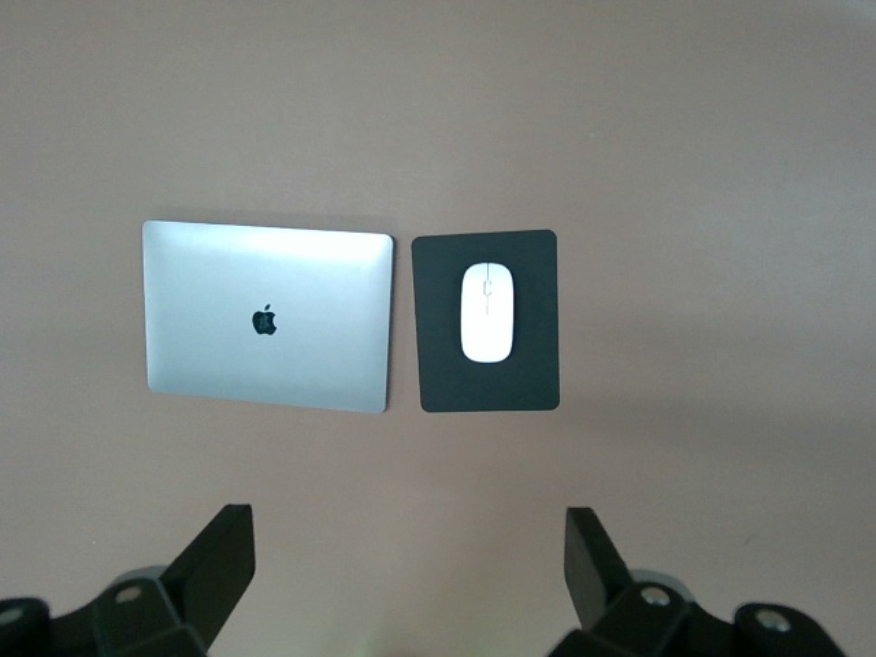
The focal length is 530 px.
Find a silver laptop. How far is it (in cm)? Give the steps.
Position in the image: (271, 315)
Opposite edges: (146, 309), (389, 324)
Size in the image = sqrt((389 - 146)**2 + (324 - 309)**2) = 243 px
Actual size ~ 30.4 cm
Depth = focal length * actual size / size in the image = 530 * 30.4 / 243 = 66.3 cm
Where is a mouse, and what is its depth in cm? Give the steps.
Position in the image: (487, 281)
Opposite edges: (487, 263), (487, 362)
Size in the image = 362 - 263 = 99 px
Actual size ~ 11.1 cm
Depth = focal length * actual size / size in the image = 530 * 11.1 / 99 = 59.4 cm
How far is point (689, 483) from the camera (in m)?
0.625
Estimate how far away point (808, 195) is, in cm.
56.5
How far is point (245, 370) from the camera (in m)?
0.646
